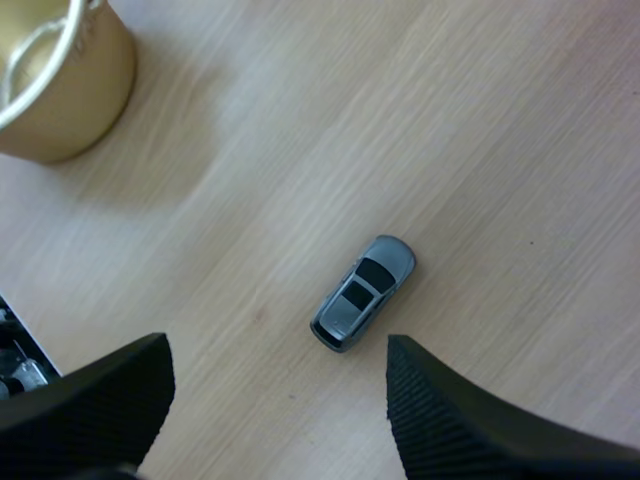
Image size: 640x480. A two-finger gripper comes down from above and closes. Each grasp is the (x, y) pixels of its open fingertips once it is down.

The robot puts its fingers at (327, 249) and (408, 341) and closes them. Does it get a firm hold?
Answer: Yes

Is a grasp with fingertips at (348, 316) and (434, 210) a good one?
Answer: No

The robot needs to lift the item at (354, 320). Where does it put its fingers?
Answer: [[331, 266], [401, 322]]

